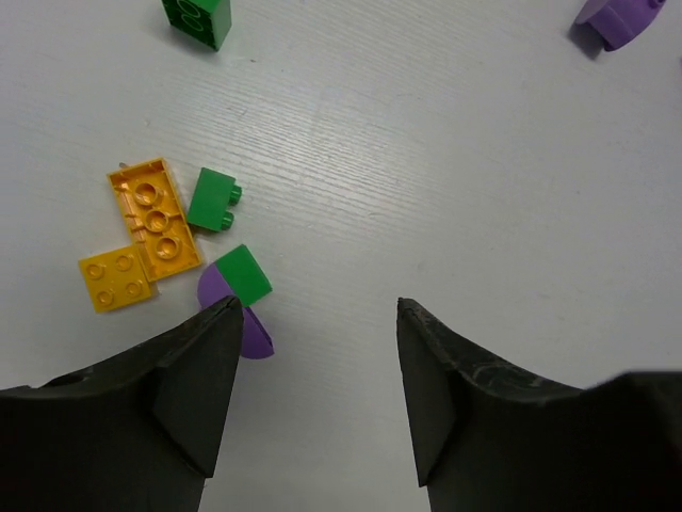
Question: Scanning the picture left to right like English text, which would you reach first, the green lego located at (205, 20) or the purple lego located at (619, 20)? Format: JSON
Answer: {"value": "the green lego"}

Question: True or false: from the camera, it is false that the green lego located at (205, 20) is left of the purple lego located at (619, 20)? Format: JSON
Answer: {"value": "false"}

Question: Using top-left origin pixel coordinates, which of the purple lego located at (619, 20) or the green brick located at (240, 269) has the minimum vertical coordinate? Format: JSON
Answer: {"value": "the purple lego"}

